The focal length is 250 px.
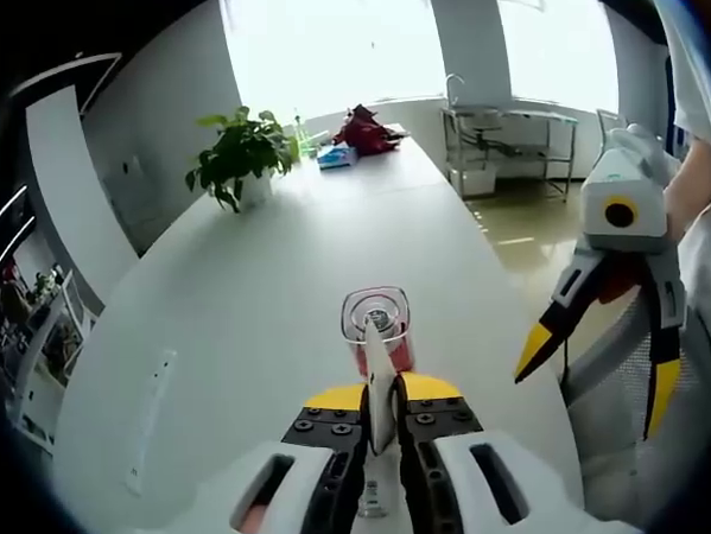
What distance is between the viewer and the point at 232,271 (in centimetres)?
51.8

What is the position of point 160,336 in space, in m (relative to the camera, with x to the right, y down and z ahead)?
(-0.415, 0.148, 0.400)

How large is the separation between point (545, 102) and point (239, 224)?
2697mm

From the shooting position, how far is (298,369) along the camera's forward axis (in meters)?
0.304

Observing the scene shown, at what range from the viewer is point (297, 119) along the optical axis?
1.197 meters

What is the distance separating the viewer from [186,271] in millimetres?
576

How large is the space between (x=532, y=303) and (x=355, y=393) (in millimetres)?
1441

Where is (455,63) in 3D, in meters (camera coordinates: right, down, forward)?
(0.799, -1.677, 1.437)

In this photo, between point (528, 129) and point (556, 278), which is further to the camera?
point (528, 129)

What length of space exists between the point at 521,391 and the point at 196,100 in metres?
2.796

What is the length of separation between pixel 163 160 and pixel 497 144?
10.807 ft

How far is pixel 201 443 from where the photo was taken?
8.94 inches

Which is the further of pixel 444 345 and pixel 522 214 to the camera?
pixel 522 214

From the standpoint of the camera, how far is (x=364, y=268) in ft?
1.403

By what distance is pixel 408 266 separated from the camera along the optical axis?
408 millimetres

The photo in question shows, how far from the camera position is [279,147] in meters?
0.675

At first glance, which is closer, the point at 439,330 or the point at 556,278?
the point at 439,330

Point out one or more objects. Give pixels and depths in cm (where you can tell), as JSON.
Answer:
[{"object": "blue-white box", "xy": [337, 157], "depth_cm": 88.6}, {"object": "red bag", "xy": [364, 129], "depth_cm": 88.0}, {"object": "metal rack", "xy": [510, 144], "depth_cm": 175.8}, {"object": "potted plant", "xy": [239, 157], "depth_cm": 64.5}, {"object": "pump bottle", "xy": [378, 324]}]
